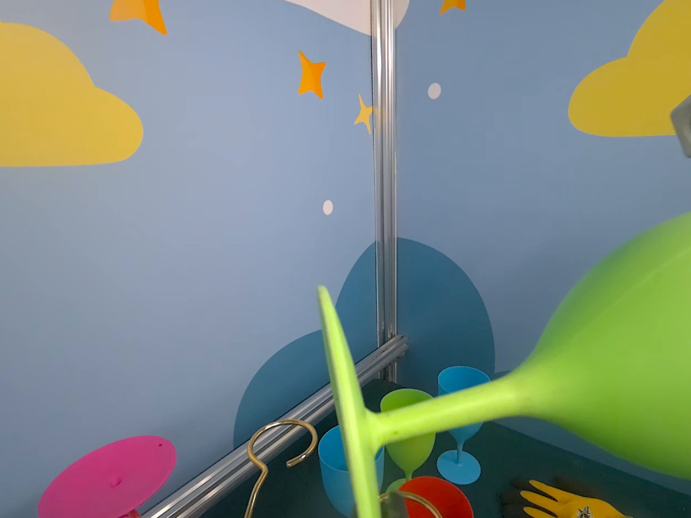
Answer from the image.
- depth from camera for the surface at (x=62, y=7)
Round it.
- approximately 0.39 m
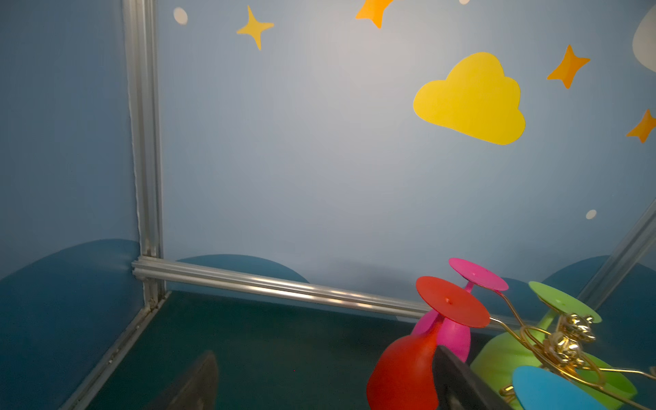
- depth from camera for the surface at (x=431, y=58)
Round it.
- approximately 0.42 m
